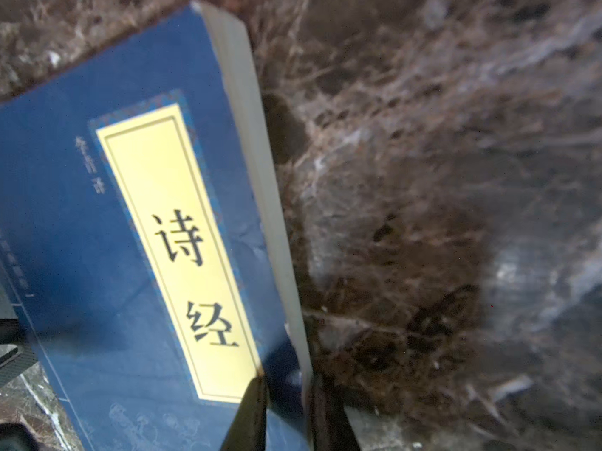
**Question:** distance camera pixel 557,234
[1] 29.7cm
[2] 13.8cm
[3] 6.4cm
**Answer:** [3] 6.4cm

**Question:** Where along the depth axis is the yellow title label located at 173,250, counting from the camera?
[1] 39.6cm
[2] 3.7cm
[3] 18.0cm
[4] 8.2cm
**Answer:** [4] 8.2cm

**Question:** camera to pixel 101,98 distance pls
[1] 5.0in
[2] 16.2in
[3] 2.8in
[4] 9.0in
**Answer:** [3] 2.8in

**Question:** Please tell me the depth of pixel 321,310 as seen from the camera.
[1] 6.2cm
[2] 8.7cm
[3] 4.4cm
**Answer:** [2] 8.7cm

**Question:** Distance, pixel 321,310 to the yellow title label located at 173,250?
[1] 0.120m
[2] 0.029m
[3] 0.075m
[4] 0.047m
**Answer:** [4] 0.047m

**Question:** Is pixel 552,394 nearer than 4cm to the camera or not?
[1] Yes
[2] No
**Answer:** [2] No

